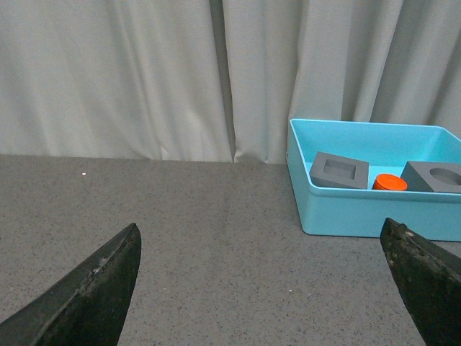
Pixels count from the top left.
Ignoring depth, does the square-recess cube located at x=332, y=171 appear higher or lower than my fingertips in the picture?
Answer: The square-recess cube located at x=332, y=171 is higher in the picture.
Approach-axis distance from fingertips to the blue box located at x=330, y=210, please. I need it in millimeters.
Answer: The blue box located at x=330, y=210: 267 mm.
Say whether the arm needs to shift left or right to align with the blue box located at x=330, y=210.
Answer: right
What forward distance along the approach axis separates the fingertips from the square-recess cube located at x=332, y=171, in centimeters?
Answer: Looks like 34.6 cm.
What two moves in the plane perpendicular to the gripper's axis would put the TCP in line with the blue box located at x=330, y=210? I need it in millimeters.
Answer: Go 140 mm to the right and 190 mm down.
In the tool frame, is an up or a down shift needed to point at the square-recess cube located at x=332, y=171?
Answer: The gripper should go down.
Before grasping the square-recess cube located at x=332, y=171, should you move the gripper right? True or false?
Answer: true
